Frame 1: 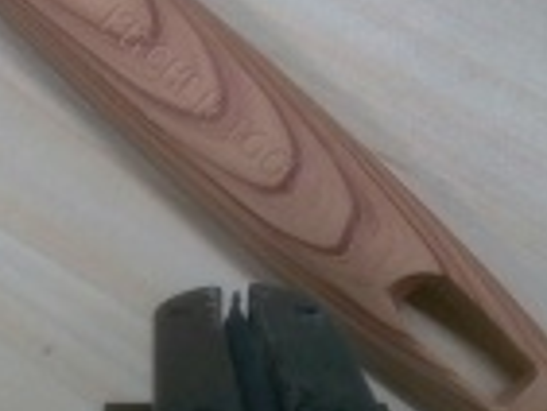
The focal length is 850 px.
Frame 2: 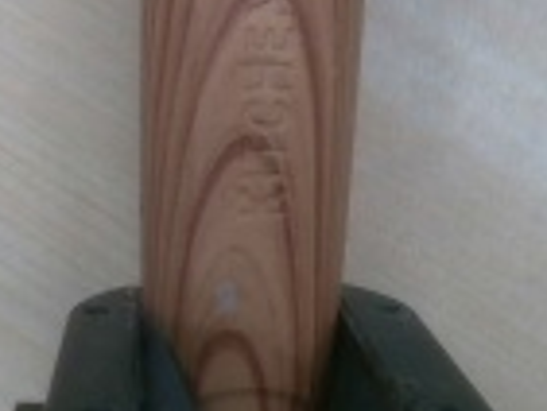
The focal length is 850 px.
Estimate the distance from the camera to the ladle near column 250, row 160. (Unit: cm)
8.5

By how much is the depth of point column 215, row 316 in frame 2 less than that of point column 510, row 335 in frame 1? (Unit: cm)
4.1

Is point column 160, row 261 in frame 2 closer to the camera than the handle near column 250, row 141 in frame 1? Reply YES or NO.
YES.

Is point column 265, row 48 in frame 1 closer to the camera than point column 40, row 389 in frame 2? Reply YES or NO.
NO.

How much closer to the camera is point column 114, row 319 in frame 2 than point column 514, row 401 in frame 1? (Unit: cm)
3.7

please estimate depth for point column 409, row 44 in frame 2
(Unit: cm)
12.4

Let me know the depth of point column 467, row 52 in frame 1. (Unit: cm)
14.0

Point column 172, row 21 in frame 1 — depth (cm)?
14.0

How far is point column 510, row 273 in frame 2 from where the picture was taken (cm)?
12.4

